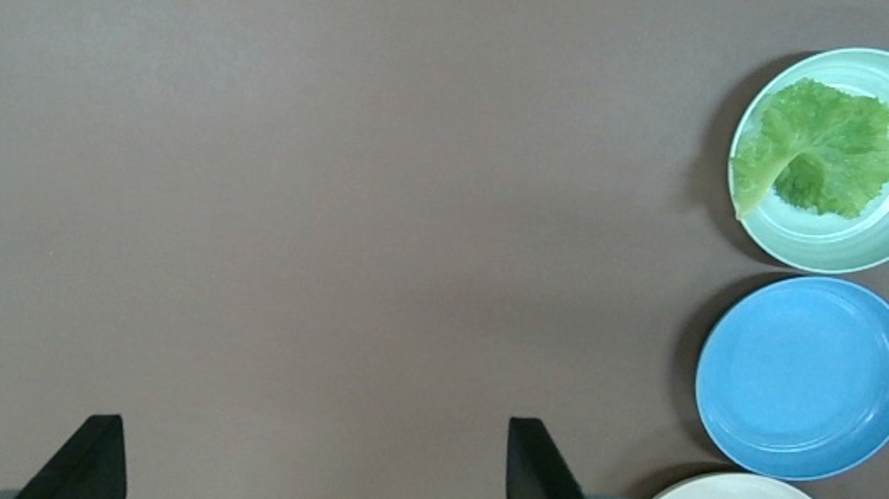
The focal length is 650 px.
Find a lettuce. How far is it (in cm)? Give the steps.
Position in the image: (812, 147)
Edge pixels: (810, 79), (810, 210)
Size in the image = 210 - 79 = 131 px
True size: about 11.8 cm
Depth = focal length * true size / size in the image = 650 * 11.8 / 131 = 58.5 cm
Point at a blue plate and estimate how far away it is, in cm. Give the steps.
Position in the image: (794, 365)
Edge pixels: (792, 279), (792, 479)
Size in the image = 479 - 279 = 200 px
True size: about 19.4 cm
Depth = focal length * true size / size in the image = 650 * 19.4 / 200 = 63.0 cm
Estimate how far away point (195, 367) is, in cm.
64.1
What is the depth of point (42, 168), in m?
0.618
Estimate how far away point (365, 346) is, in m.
0.631
